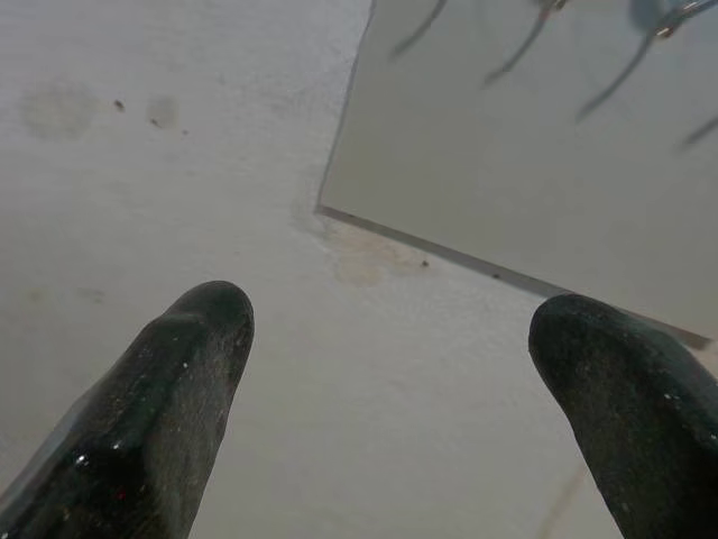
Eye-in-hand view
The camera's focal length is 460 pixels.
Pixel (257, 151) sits 35.4 centimetres from the camera.
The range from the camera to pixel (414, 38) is 29.9 centimetres.
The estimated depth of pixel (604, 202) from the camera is 30.3 centimetres.
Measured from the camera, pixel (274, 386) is 42.4 centimetres away.
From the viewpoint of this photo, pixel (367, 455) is 42.6 centimetres away.
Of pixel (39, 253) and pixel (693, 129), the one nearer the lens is pixel (693, 129).
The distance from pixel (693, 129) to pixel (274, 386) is 37.5 centimetres.
